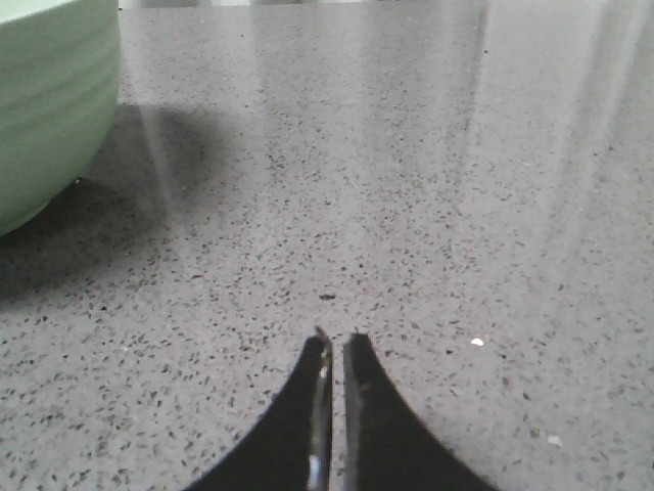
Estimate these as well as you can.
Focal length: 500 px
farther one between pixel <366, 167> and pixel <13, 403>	pixel <366, 167>
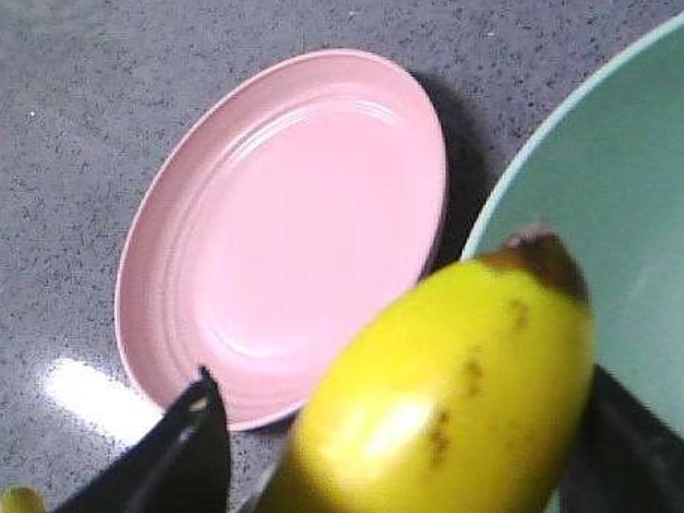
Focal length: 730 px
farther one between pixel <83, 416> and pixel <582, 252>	pixel <83, 416>
